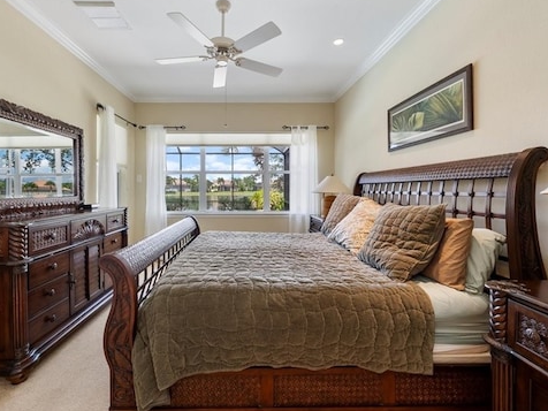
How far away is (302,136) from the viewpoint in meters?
4.87

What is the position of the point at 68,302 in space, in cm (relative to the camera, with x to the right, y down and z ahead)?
(-173, 81, 232)

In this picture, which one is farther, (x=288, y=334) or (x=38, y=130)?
(x=38, y=130)

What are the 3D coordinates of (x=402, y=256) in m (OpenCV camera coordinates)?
(0.74, 0.29, 1.83)

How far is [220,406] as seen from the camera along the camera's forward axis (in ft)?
5.06

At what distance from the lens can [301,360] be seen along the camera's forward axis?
151 centimetres

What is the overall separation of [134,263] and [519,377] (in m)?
1.80

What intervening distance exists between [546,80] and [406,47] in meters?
1.47

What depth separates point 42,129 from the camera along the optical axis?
2.41 m

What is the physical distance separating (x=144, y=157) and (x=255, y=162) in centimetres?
190

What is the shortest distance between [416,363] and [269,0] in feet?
8.76

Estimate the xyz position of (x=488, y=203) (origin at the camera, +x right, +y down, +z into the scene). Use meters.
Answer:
(1.32, -0.02, 1.98)

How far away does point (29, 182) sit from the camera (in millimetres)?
2291

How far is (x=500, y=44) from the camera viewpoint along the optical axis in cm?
188

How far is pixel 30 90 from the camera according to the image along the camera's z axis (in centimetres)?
232

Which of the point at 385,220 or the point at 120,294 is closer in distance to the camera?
the point at 120,294

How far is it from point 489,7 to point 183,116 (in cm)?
404

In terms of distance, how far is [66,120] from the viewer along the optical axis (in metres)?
2.84

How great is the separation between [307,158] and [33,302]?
398cm

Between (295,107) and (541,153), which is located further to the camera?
(295,107)

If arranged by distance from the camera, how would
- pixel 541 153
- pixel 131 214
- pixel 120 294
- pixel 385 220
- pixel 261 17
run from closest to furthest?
pixel 120 294
pixel 541 153
pixel 385 220
pixel 261 17
pixel 131 214

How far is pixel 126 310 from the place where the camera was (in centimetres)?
139

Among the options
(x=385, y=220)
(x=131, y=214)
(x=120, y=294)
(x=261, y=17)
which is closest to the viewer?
(x=120, y=294)
